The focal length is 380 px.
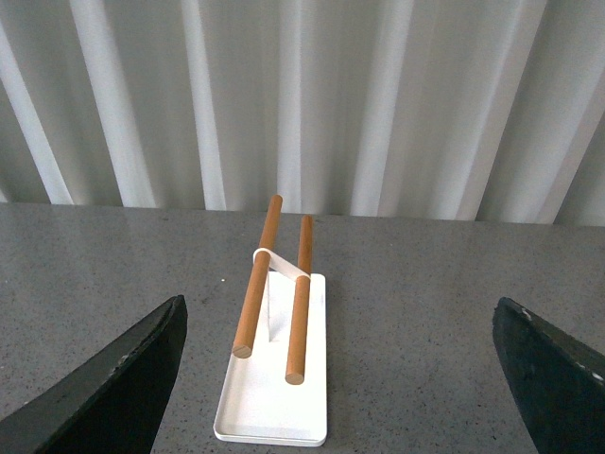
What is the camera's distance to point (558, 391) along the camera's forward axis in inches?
3.04

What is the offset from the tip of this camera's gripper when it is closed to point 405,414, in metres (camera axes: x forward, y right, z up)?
(0.270, 0.093, -0.159)

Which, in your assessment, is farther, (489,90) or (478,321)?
(489,90)

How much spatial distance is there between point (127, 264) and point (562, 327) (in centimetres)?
60.6

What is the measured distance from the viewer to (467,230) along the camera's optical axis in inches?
27.36

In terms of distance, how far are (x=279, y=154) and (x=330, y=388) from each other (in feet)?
1.336

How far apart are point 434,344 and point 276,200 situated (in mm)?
257

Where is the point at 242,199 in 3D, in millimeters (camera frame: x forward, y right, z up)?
(714, -113, 63)

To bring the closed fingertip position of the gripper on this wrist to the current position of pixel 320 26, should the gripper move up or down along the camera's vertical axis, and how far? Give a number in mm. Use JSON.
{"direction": "up", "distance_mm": 314}

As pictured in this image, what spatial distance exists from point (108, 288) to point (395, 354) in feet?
1.265

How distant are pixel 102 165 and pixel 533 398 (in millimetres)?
758

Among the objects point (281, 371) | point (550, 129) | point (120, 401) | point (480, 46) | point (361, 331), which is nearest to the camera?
point (120, 401)

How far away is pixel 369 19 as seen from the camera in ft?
1.775

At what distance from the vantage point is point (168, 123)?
2.120 feet

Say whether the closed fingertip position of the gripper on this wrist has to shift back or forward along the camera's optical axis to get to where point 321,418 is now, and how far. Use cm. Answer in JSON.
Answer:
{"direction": "forward", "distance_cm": 26.0}

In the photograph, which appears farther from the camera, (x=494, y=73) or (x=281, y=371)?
(x=494, y=73)

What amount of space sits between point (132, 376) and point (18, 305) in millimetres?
523

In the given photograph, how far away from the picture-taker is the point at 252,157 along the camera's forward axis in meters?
0.683

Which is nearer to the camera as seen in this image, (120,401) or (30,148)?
(120,401)

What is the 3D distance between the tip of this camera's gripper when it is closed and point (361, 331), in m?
0.381

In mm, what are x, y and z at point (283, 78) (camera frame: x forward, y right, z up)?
(582, -30, 237)

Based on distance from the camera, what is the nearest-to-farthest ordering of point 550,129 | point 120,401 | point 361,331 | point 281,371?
point 120,401 → point 281,371 → point 361,331 → point 550,129

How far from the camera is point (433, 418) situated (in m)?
0.369

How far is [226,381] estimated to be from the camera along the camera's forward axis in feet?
1.266

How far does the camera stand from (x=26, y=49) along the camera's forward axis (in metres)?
0.556

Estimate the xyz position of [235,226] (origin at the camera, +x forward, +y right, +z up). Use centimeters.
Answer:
(66.8, -11.7, 1.1)

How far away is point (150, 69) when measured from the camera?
1.938 ft
